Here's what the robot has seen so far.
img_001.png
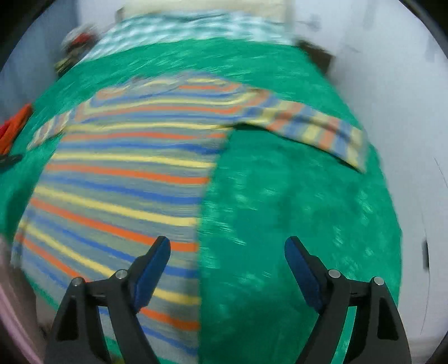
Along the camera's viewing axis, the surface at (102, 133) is 25.9 centimeters out.
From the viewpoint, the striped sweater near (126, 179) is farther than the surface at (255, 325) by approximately 7.7 centimeters.
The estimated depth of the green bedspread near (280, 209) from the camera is 19.9 centimeters.
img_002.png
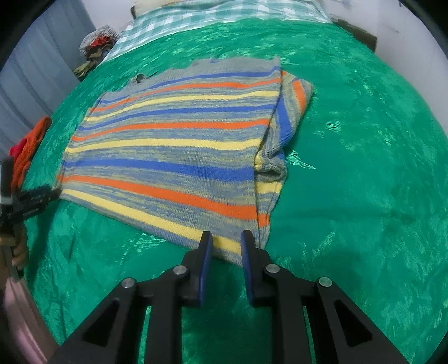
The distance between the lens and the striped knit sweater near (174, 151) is 16.2 centimeters.
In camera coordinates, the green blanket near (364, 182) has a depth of 11.0 centimeters.
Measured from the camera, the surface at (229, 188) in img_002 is 13.4 centimeters away.
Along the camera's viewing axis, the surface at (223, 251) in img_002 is 11.7 centimeters out.
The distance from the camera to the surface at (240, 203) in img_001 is 20.2 centimeters.
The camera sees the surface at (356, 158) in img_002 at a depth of 11.9 centimeters.
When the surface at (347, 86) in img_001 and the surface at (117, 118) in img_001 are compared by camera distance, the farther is the surface at (347, 86) in img_001.
